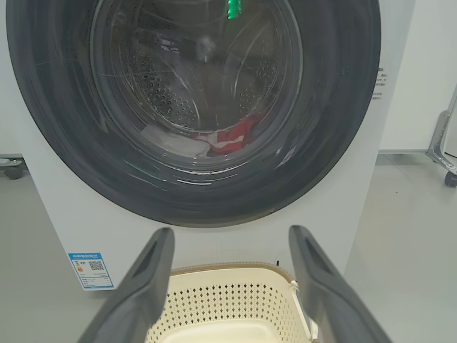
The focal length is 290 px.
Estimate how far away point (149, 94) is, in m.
0.472
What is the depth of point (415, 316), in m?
0.596
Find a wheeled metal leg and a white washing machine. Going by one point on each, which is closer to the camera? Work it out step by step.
Wheeled metal leg: pixel (435, 154), depth ≈ 109.5 cm
White washing machine: pixel (195, 139), depth ≈ 52.1 cm
Compare the depths: 52.1 < 109.5
Closer: white washing machine
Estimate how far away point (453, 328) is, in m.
0.569
